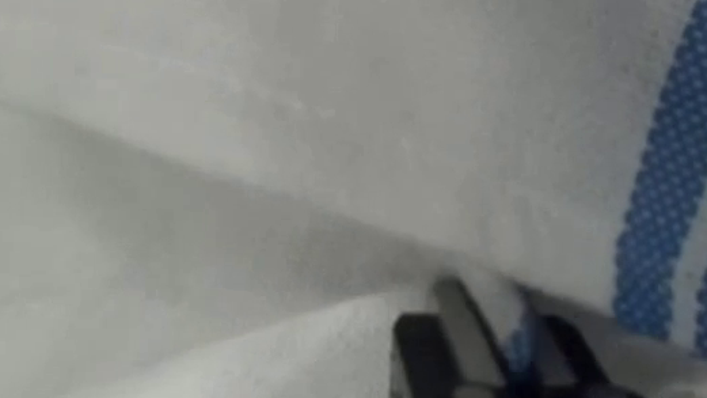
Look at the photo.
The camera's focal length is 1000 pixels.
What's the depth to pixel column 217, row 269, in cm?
approximately 18.9 centimeters

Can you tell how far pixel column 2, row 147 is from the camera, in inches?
approximately 7.3 inches

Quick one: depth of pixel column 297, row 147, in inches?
approximately 6.2 inches

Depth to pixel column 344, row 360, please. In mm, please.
approximately 187 millimeters

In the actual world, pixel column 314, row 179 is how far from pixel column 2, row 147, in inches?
approximately 2.6 inches

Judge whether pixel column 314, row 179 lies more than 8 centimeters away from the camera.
yes

